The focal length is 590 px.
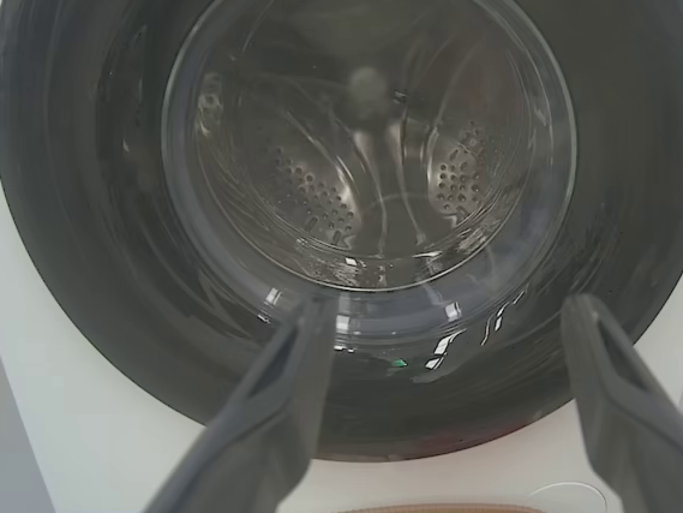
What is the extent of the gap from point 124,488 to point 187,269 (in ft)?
1.038

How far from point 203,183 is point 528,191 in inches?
11.39

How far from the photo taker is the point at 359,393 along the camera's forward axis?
1.788 ft

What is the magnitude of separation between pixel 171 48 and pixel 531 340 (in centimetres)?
38.5

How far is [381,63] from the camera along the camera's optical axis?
1.571 feet

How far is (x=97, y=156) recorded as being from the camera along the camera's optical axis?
50.2 cm

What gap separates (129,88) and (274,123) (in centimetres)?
11.7

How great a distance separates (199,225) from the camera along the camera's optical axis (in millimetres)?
555

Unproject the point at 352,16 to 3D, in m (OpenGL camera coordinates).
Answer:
(0.010, 0.187, -0.458)

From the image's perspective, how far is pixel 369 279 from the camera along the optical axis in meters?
0.571

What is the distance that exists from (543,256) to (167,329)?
341mm

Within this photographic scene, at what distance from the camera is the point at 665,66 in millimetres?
378

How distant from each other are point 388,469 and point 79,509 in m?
0.372

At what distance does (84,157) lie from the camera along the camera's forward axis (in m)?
0.495

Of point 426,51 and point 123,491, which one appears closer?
point 426,51

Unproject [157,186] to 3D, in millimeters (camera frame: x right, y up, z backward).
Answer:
(-152, 59, -531)

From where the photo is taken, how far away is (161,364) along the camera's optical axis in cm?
57.4

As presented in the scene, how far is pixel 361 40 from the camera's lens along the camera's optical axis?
47.1cm

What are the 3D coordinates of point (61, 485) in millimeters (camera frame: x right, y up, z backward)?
(-314, -262, -719)

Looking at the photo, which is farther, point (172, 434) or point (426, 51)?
point (172, 434)
